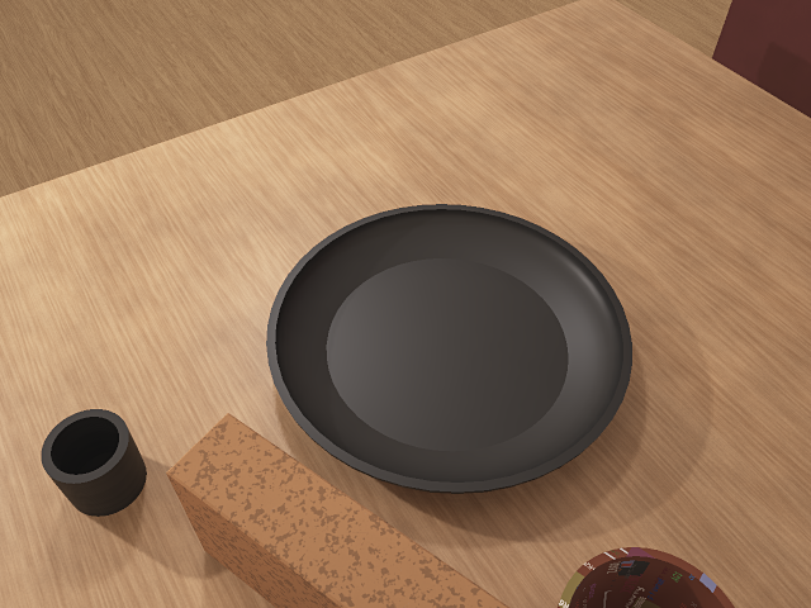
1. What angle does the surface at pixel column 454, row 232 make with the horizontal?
29 deg
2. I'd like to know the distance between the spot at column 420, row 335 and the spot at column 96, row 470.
15.7 cm
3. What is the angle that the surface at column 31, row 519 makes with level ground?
0 deg
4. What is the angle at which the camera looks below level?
49 deg
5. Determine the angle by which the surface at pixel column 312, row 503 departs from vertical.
90 deg
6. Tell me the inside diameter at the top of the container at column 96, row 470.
2.6 cm
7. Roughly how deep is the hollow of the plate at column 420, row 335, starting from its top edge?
1.5 cm
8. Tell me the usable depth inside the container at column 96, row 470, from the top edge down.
2.8 cm
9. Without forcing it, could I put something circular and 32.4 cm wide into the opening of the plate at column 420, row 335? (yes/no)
no
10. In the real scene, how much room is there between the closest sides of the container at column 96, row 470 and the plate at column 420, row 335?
6.2 cm
